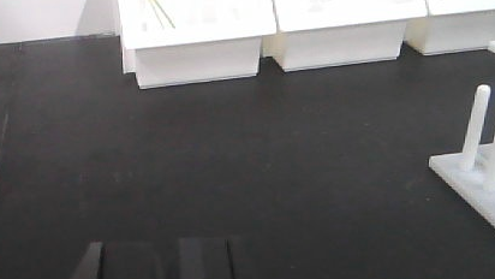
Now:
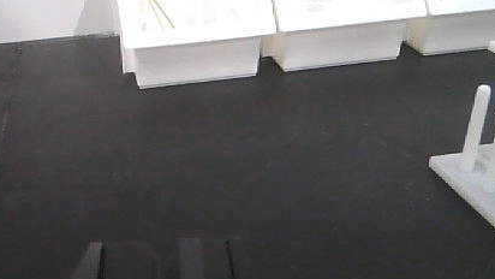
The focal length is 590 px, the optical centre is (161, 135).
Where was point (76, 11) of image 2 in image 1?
[77, 11]
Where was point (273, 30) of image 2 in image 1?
[273, 30]
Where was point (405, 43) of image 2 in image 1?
[405, 43]
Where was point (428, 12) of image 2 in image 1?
[428, 12]
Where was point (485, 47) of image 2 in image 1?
[485, 47]
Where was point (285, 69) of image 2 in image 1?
[286, 69]
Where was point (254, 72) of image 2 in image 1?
[254, 72]
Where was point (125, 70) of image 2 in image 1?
[126, 70]
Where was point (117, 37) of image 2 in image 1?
[117, 37]
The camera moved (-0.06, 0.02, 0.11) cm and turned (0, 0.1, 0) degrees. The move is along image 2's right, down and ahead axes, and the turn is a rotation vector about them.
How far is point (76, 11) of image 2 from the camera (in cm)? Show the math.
In image 1: (77, 11)
Lens distortion: small
Corrected for the turn = (77, 11) rotated by (0, -0.1, 0) degrees = (76, 11)
Disparity in x = 76 − 76 = 0 px, too small to triangulate
Depth ≈ 79.6 cm
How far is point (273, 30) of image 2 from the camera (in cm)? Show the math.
In image 1: (273, 30)
Lens distortion: small
Corrected for the turn = (273, 30) rotated by (0, -0.1, 0) degrees = (272, 30)
Disparity in x = 272 − 273 = -1 px, too small to triangulate
Depth ≈ 59.6 cm
